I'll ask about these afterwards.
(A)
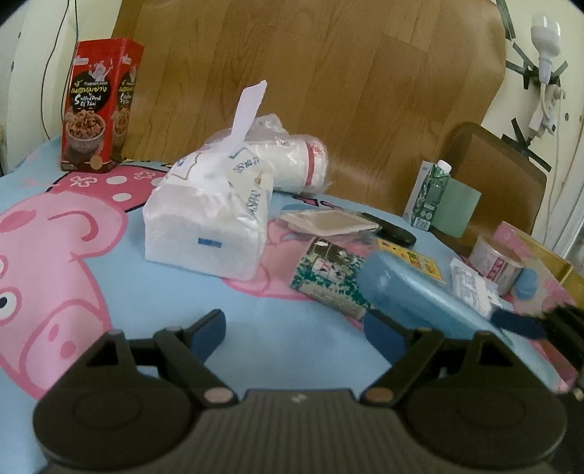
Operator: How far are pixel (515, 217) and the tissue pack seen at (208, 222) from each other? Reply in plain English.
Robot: Best guess: 68.7 centimeters.
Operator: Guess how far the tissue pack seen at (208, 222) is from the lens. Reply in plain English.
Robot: It's 17.1 centimeters away.
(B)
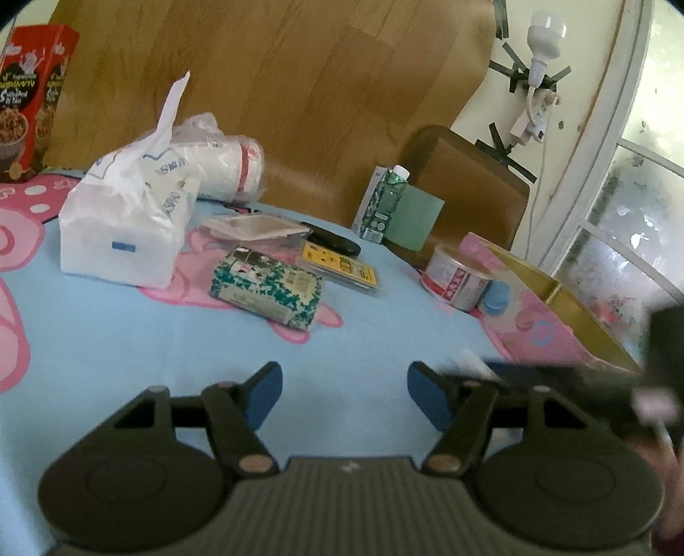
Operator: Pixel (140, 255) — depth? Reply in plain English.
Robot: Close to 16.7 centimeters.
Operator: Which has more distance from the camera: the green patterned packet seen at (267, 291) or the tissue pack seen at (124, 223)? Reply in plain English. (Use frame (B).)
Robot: I'd go with the green patterned packet.
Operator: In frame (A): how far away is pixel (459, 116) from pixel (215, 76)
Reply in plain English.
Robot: Around 46.4 centimeters.
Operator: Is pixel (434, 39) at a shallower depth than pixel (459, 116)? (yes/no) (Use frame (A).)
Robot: Yes.
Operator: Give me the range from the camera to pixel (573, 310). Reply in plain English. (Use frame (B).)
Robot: 54.7 centimeters.
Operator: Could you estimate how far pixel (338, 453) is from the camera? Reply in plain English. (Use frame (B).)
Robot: About 14.8 centimeters from the camera.
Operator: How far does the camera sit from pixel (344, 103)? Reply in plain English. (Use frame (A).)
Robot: Its depth is about 41.8 centimeters.
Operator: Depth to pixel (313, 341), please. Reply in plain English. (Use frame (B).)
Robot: About 21.6 centimeters from the camera.
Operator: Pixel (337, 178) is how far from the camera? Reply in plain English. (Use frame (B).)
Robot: About 51.6 centimeters.
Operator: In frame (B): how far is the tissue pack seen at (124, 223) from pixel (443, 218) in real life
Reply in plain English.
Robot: Roughly 56.4 centimeters.
